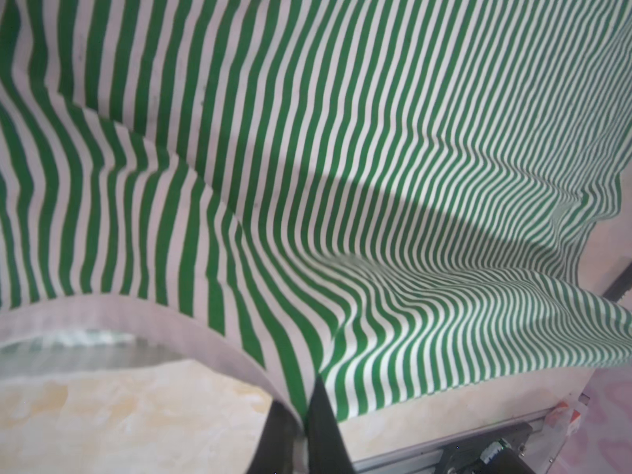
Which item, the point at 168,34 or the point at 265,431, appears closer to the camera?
the point at 265,431

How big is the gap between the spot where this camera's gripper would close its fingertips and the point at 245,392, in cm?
12.3

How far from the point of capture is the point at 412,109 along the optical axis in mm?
174

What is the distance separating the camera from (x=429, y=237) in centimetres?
21.8

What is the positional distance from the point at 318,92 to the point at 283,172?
4.4 centimetres

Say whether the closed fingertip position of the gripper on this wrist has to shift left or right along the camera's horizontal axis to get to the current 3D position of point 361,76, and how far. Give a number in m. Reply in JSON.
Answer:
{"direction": "right", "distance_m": 0.032}

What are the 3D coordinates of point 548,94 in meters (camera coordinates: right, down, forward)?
(0.183, -0.106, 0.221)

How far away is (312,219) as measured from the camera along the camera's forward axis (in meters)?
0.166

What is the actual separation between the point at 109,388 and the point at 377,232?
0.193 m

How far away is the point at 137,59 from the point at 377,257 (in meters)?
0.173

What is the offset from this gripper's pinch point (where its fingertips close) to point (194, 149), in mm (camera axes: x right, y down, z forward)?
(-53, -90, 33)

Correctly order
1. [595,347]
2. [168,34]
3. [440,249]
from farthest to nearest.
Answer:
[595,347] > [440,249] > [168,34]

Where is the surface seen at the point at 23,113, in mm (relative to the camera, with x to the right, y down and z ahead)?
(-106, -42, 90)

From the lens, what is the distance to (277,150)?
0.474 feet

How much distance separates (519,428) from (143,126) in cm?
57.6

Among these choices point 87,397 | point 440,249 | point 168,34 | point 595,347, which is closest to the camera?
point 168,34

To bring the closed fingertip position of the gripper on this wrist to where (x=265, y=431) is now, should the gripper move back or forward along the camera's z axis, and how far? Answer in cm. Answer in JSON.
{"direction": "back", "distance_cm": 2.7}

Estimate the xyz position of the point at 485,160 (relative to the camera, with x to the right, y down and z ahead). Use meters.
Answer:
(0.129, -0.055, 0.211)

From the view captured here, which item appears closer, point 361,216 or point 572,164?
point 361,216

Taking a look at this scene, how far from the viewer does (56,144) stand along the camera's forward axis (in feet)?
0.306

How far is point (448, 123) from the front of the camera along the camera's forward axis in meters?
0.191

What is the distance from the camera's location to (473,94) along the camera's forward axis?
192mm

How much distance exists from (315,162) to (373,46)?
6.6cm

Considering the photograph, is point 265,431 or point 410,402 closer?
point 265,431

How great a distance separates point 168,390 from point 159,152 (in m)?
0.141

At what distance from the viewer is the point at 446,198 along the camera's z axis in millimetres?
211

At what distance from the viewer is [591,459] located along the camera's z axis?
536mm
